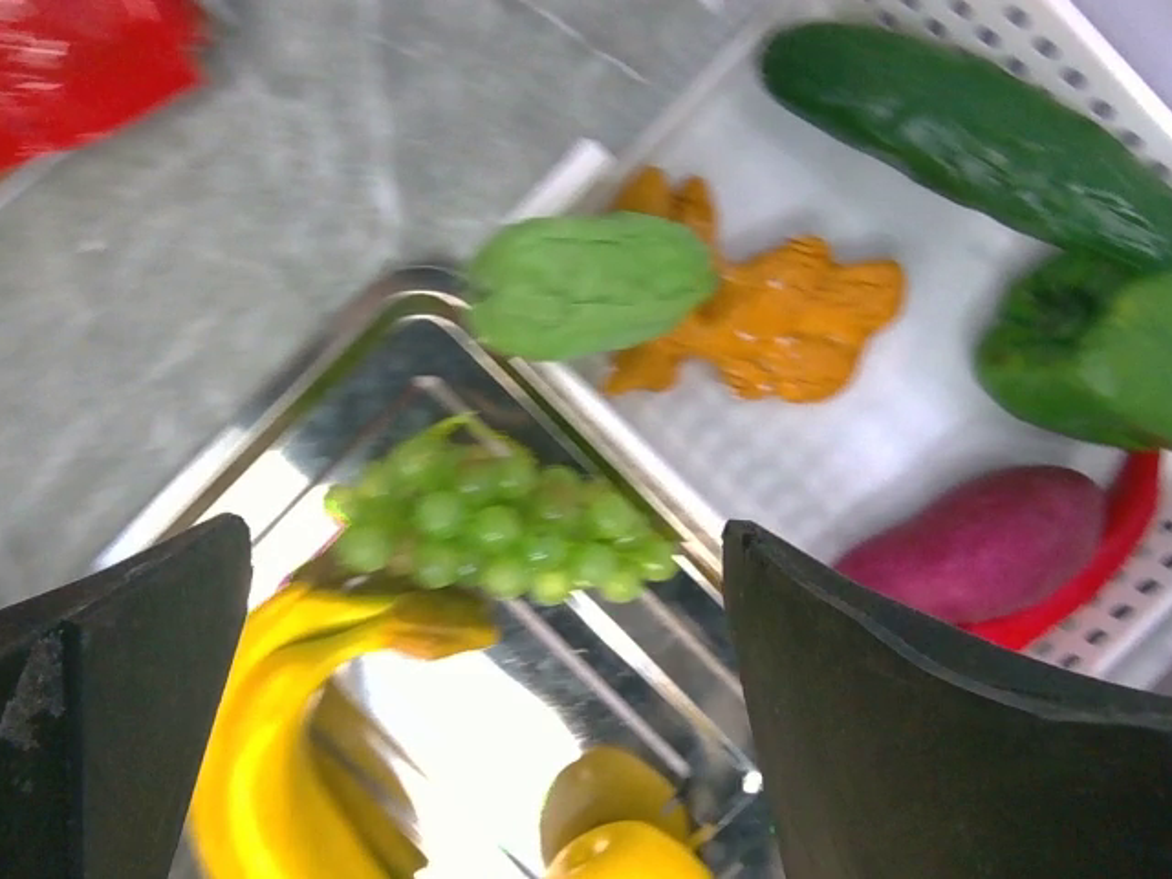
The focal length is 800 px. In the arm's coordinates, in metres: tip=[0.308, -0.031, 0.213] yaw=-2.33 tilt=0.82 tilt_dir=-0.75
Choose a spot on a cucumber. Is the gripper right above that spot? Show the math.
Cucumber: at (976, 138)
Spot straight below the gripper: (509, 458)
Error right in the image: about 0.171 m
Error up in the image: about 0.119 m
Image right, in the arm's axes = (cos(yaw), sin(yaw)) = (cos(-2.33), sin(-2.33)) = (-0.688, -0.725)
Image up, in the arm's axes = (-sin(yaw), cos(yaw)) = (0.725, -0.688)
Move = error right * image right + error up * image up = 0.171 * (-0.688, -0.725) + 0.119 * (0.725, -0.688) = (-0.031, -0.206) m
Target = tip + move = (0.308, -0.031) + (-0.031, -0.206) = (0.277, -0.237) m
Distance to move = sqrt((-0.031)^2 + (-0.206)^2) = 0.208 m
Lined up (within 0.02 m)? 0.208 >= 0.02, so no
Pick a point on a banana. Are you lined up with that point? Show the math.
Banana: at (271, 733)
Spot straight below the gripper: (509, 458)
Error right in the image: about -0.087 m
Error up in the image: about -0.100 m
Image right, in the arm's axes = (cos(yaw), sin(yaw)) = (cos(-2.33), sin(-2.33)) = (-0.688, -0.725)
Image up, in the arm's axes = (-sin(yaw), cos(yaw)) = (0.725, -0.688)
Move = error right * image right + error up * image up = -0.087 * (-0.688, -0.725) + (-0.100) * (0.725, -0.688) = (-0.013, 0.132) m
Target = tip + move = (0.308, -0.031) + (-0.013, 0.132) = (0.295, 0.101) m
Distance to move = sqrt((-0.013)^2 + 0.132^2) = 0.133 m
Lined up (within 0.02 m)? 0.133 >= 0.02, so no
